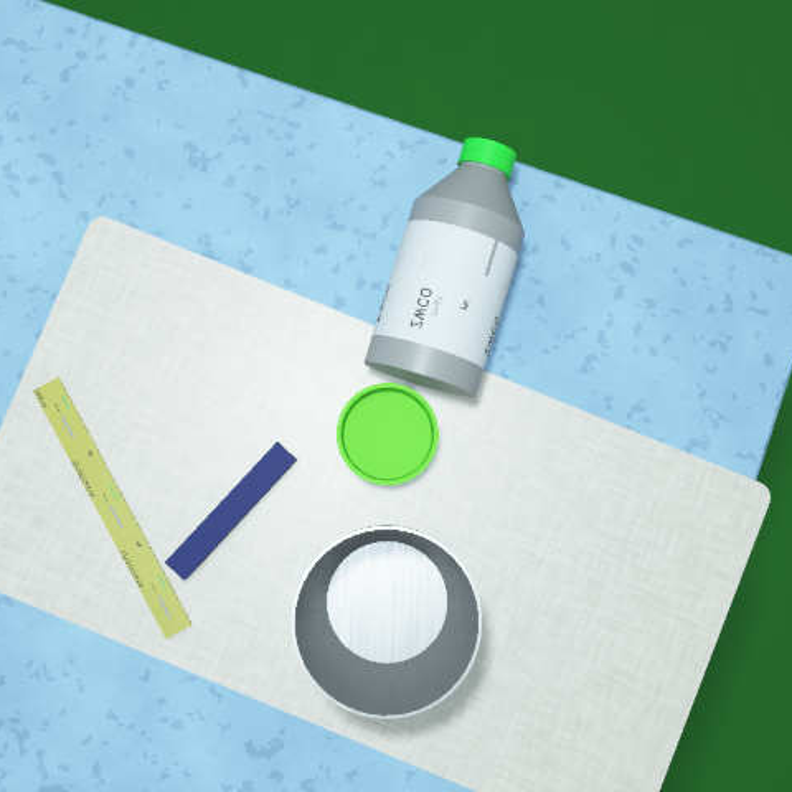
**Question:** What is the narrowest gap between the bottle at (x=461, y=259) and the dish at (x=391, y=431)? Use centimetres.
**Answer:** 0.4 cm.

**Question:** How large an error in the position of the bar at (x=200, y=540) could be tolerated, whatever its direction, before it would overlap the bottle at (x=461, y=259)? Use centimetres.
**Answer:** 6.5 cm.

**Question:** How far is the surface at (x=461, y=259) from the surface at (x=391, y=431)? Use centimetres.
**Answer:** 11.1 cm.

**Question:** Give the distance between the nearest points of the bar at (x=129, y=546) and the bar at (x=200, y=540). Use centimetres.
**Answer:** 0.5 cm.

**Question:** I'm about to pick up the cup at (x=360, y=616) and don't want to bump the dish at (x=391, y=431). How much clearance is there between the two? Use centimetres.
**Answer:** 2.6 cm.

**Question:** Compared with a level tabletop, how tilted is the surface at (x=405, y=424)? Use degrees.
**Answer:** 0°.

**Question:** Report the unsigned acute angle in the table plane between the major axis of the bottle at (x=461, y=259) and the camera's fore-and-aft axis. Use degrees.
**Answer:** 13°.

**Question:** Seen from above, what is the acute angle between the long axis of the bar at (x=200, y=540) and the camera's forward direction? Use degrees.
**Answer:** 39°.

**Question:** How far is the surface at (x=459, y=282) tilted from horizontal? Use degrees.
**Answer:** 9°.

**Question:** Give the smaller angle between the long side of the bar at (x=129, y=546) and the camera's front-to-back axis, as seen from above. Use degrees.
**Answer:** 33°.

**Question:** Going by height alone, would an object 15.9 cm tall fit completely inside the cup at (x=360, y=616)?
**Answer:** No.

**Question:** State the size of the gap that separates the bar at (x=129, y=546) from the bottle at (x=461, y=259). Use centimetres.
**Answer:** 15.5 cm.

